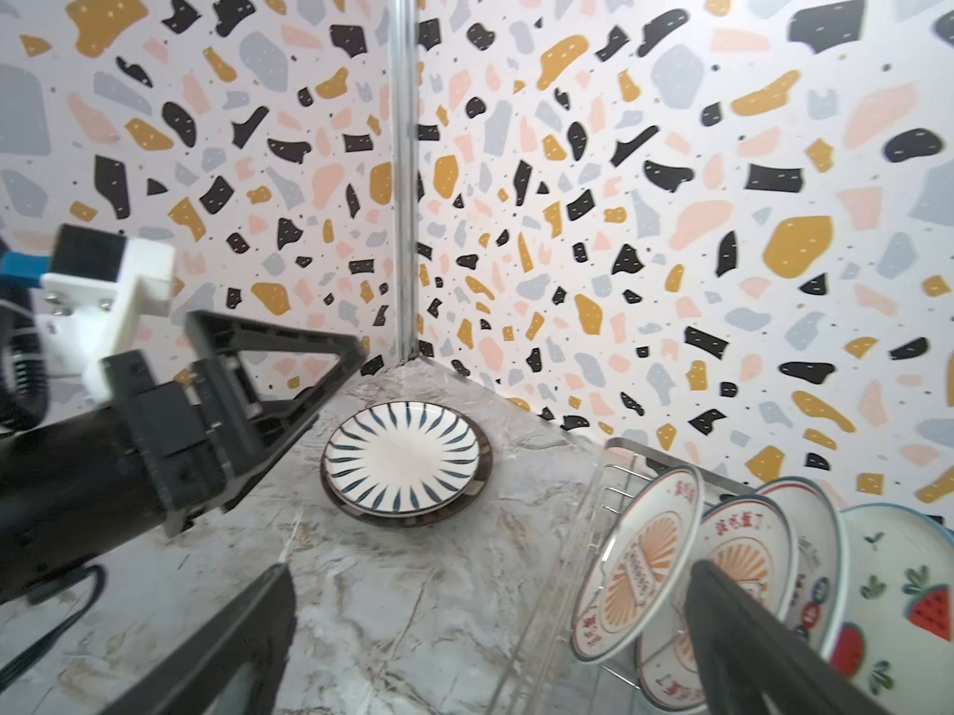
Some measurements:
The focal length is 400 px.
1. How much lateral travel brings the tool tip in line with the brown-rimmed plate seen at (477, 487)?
0.5 inches left
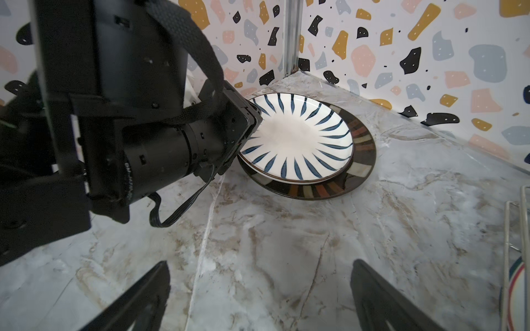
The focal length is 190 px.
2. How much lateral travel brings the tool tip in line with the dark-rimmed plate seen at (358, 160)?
5.9 inches right
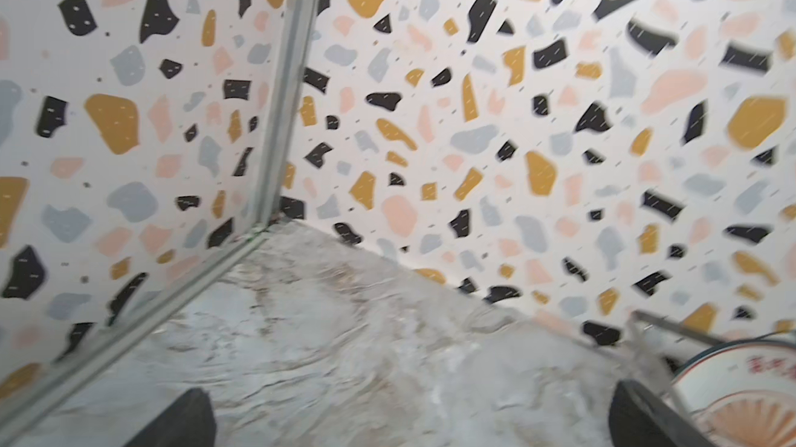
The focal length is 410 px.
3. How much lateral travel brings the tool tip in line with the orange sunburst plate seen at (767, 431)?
11.4 inches right
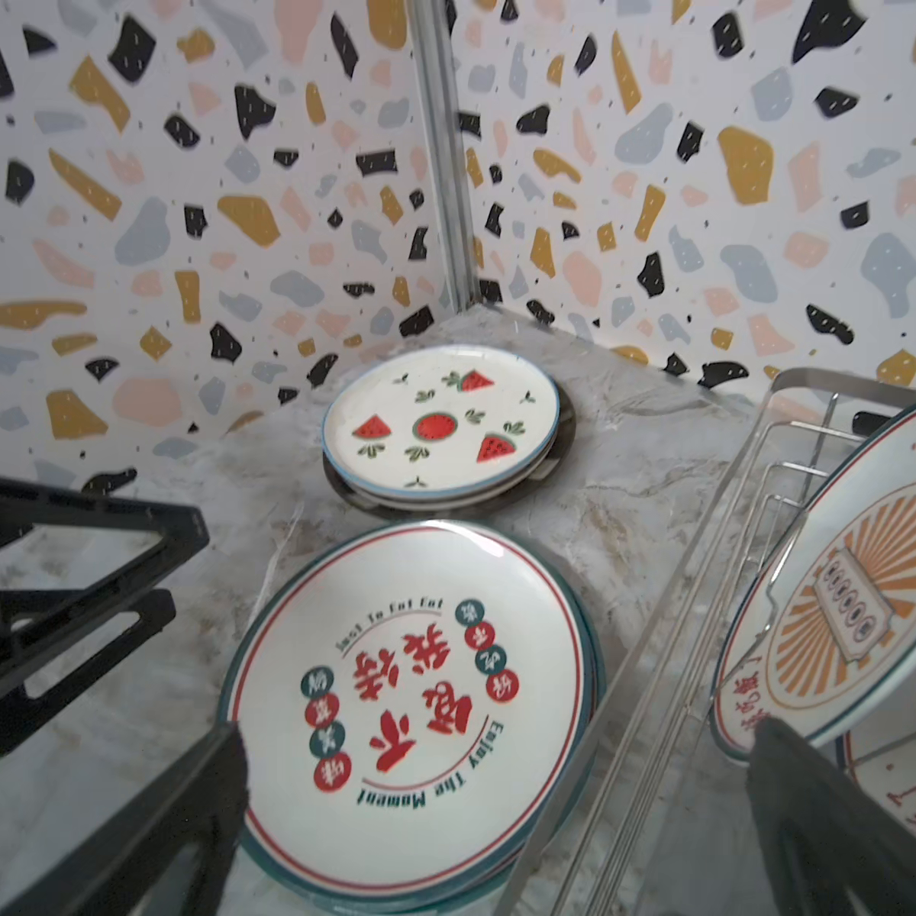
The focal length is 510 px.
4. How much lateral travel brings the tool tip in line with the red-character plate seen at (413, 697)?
1.8 inches left
